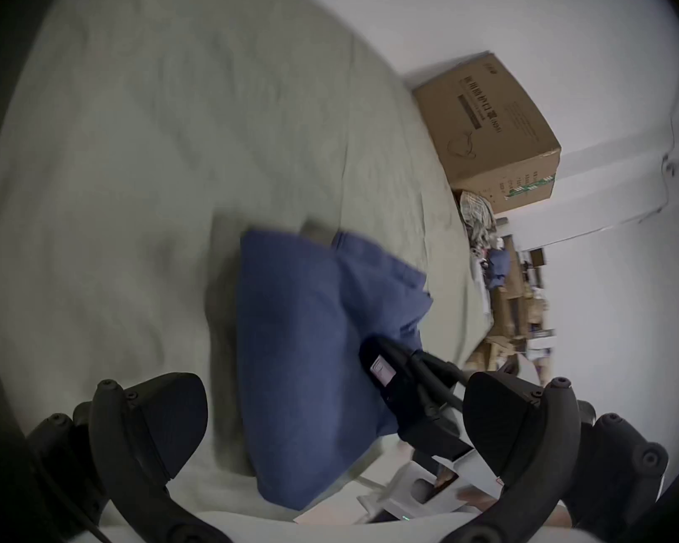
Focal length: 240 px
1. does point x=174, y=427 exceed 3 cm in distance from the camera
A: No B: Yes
B
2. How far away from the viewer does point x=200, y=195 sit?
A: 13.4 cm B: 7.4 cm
A
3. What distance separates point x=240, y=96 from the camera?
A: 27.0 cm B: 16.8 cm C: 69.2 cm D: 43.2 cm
B
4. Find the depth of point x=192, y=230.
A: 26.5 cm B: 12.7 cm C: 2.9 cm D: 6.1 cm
B
